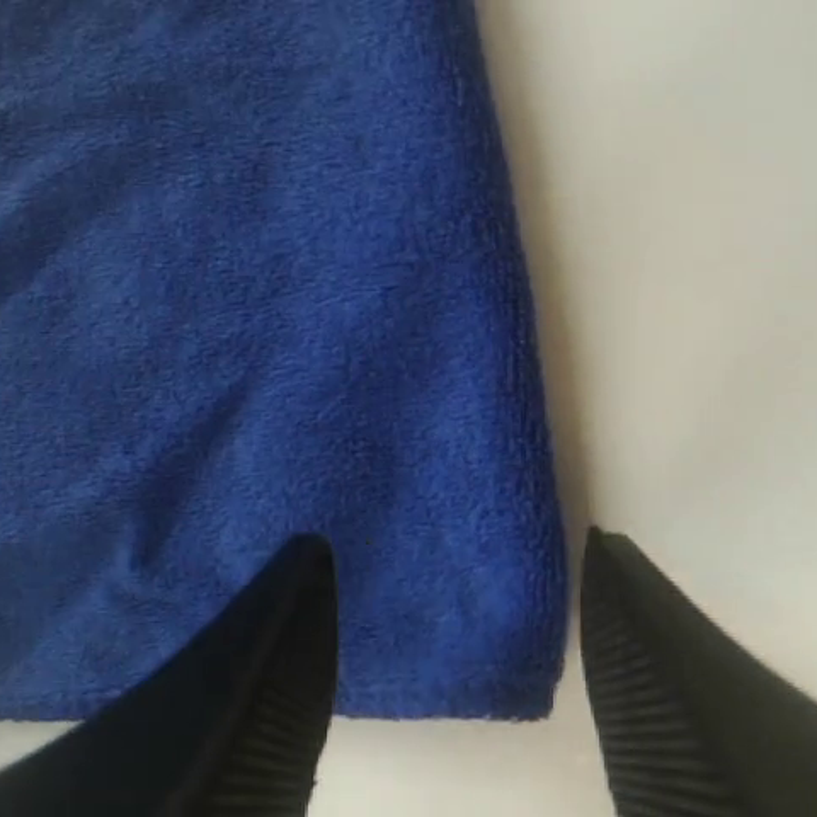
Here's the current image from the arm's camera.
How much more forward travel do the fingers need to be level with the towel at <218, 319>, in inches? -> Roughly 2.1 in ahead of the tips.
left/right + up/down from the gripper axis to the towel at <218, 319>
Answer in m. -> Shift 0.045 m left and 0.025 m up.
